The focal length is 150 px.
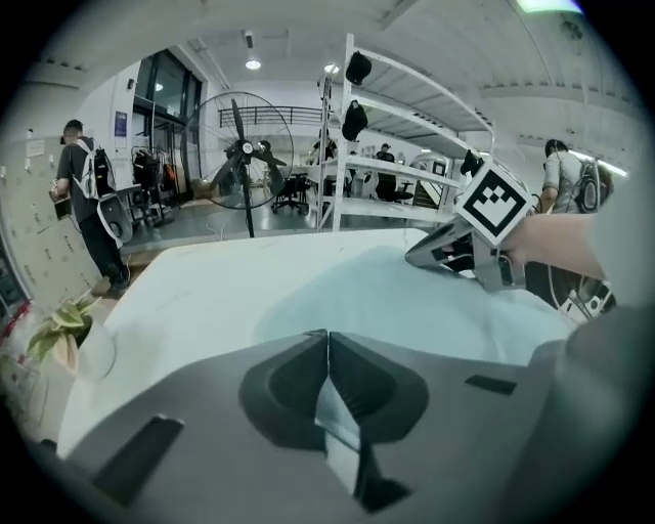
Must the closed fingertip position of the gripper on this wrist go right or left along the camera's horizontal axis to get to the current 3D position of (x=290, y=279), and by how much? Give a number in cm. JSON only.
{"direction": "left", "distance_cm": 5.8}

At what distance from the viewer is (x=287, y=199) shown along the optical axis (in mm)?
2595

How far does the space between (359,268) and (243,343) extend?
0.187 m

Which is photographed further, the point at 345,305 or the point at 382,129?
the point at 382,129

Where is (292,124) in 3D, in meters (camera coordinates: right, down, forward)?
(-1.402, -5.418, 4.993)

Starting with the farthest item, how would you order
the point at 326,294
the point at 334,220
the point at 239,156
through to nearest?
the point at 334,220 → the point at 239,156 → the point at 326,294

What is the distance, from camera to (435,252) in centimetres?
19.1

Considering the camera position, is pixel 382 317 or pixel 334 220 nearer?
pixel 382 317

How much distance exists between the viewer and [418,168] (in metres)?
1.336

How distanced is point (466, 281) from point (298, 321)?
11.36 inches

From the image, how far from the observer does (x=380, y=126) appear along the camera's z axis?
1196 millimetres

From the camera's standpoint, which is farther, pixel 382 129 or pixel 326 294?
pixel 382 129

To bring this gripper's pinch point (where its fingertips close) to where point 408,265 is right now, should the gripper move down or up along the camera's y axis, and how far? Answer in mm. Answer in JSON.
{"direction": "up", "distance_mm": 41}

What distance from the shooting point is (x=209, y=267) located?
21.3 cm

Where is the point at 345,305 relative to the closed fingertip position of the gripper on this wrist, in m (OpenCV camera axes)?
(0.013, 0.000, 0.061)

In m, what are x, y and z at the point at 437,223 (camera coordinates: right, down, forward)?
(1.828, -0.581, 2.214)

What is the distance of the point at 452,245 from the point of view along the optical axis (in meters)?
0.167

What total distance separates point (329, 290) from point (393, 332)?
0.090m

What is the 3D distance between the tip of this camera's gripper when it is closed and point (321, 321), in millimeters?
43

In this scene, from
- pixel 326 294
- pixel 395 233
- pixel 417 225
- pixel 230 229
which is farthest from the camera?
pixel 417 225

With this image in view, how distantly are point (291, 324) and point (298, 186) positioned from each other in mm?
2464

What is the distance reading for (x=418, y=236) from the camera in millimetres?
405

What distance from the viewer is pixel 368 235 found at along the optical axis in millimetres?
377

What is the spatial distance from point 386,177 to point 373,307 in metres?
2.914

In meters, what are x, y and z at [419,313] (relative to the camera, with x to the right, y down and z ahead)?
(0.109, 0.065, 0.162)

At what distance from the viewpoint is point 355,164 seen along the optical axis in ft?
3.295

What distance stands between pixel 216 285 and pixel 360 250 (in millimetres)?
254
